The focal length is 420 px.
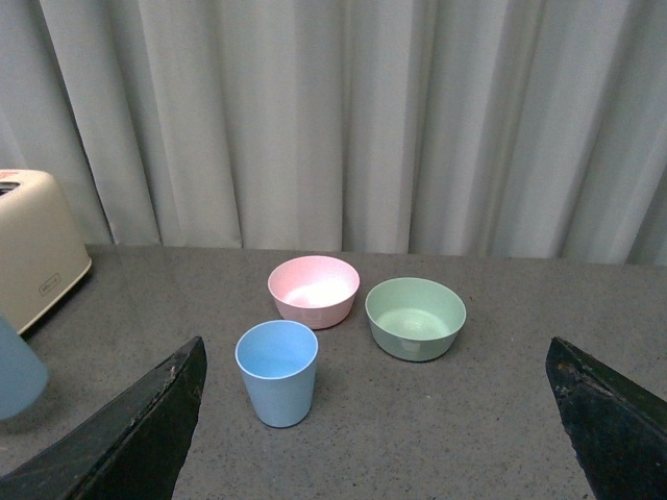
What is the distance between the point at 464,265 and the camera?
26.26 inches

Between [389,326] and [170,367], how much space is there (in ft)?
1.506

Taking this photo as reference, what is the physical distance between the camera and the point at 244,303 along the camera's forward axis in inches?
22.69

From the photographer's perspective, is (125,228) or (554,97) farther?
(125,228)

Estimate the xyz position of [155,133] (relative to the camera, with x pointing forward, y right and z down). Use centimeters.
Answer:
(62.4, -27.0, -18.3)

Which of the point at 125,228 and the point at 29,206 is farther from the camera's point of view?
the point at 125,228

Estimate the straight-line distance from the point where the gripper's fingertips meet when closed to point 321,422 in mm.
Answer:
341

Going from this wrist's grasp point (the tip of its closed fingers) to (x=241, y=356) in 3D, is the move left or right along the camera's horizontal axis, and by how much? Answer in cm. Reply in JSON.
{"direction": "left", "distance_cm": 9.4}

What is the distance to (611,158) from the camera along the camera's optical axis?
2.076 ft

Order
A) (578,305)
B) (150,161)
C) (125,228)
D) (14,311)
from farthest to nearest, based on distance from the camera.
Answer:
1. (125,228)
2. (150,161)
3. (578,305)
4. (14,311)

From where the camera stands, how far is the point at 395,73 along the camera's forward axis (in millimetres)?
555

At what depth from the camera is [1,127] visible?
61.0 centimetres

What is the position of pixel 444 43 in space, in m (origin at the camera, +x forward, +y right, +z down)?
(0.569, 0.152, -0.293)

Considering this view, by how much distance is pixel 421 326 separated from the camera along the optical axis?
0.527m

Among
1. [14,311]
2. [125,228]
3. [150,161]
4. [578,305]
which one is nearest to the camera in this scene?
[14,311]

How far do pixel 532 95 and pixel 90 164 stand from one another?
2.194 feet

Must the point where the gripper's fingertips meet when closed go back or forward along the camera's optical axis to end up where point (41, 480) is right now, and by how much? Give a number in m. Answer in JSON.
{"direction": "back", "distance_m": 0.042}

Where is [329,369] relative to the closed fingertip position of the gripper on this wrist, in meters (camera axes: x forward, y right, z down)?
(0.369, -0.013, 0.107)

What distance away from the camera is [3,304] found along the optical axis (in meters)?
0.481

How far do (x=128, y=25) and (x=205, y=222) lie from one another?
0.970 ft

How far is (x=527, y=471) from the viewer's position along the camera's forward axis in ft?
1.192

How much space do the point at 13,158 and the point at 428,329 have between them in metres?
0.673

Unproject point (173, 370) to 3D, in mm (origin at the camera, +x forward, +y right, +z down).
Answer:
(84, -32, 23)

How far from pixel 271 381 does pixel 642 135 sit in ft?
2.017

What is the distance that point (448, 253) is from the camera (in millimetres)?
714

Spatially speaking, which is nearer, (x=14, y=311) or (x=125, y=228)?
(x=14, y=311)

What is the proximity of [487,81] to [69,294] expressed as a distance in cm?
66.1
